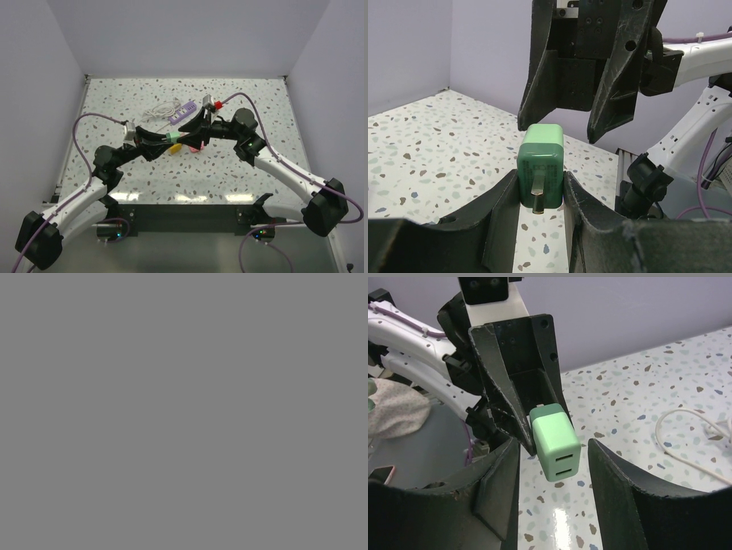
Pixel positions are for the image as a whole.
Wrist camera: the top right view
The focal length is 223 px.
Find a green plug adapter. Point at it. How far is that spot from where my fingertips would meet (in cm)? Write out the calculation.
Where the fingertips would meet: at (541, 175), depth ≈ 14.8 cm
Green plug adapter: at (540, 165), depth ≈ 12.4 cm
Forward = object depth − fingertip depth = 12.4 − 14.8 = -2.4 cm
Right of the fingertips ≈ 0.1 cm
Down from the fingertips ≈ -0.9 cm
Distance = √(forward² + right² + down²) = √((-2.4)² + 0.1² + (-0.9)²) = 2.6 cm
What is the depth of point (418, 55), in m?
0.723
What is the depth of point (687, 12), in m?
0.591
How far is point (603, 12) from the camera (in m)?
0.184
